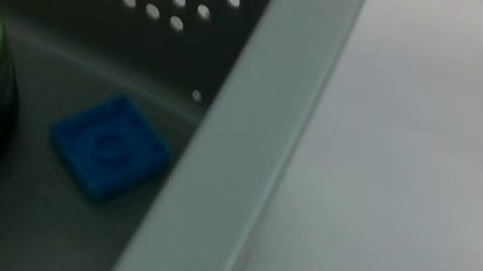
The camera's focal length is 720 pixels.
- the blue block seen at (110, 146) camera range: 25.8 centimeters.
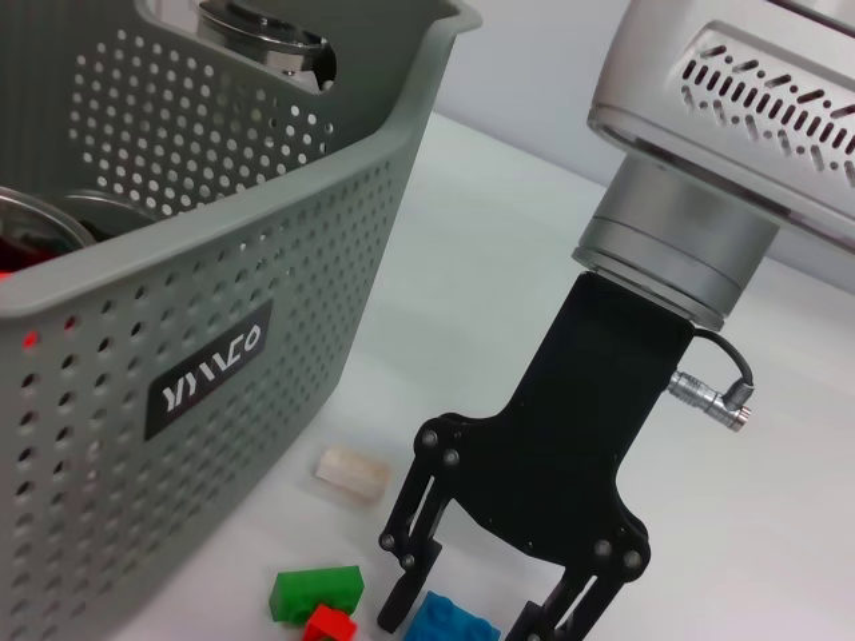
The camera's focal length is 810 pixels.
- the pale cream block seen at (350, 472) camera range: 35.1 centimeters.
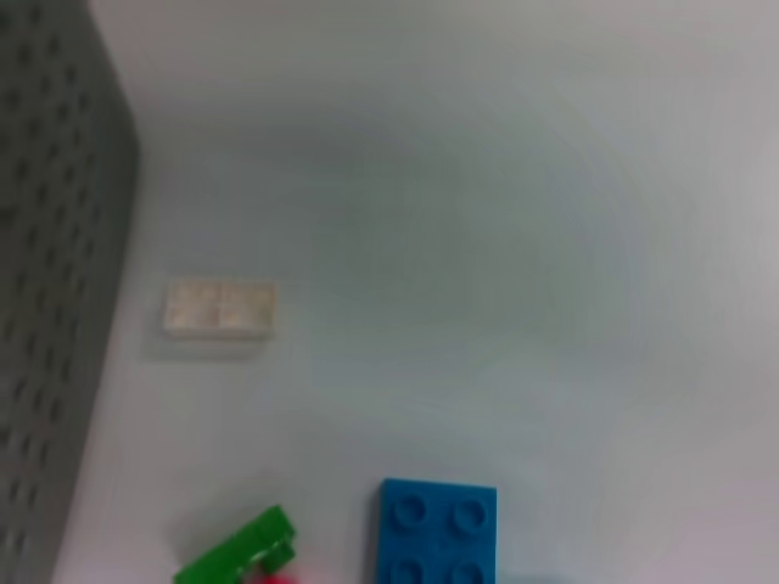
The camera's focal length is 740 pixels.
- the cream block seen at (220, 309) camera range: 21.3 centimeters.
